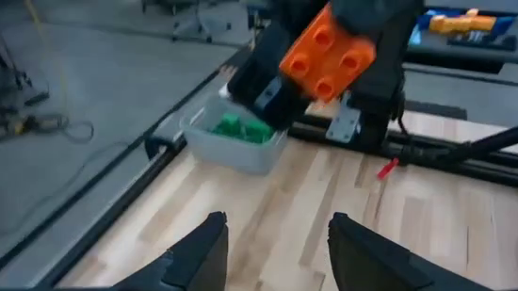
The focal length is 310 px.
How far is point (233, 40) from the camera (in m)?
3.220
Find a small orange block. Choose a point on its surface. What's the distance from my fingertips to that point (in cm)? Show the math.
Where the fingertips would meet: pixel (279, 225), depth ~ 11.0 cm
Small orange block: pixel (329, 56), depth ~ 14.0 cm
Forward = object depth - fingertip depth = 14.0 - 11.0 = 3.0 cm
Right of the fingertips ~ 2.6 cm
Down from the fingertips ~ -7.2 cm
Total distance = sqrt(forward**2 + right**2 + down**2) = sqrt(3.0**2 + 2.6**2 + (-7.2)**2) = 8.2 cm
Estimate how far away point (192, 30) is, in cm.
350.4
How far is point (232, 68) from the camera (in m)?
2.754
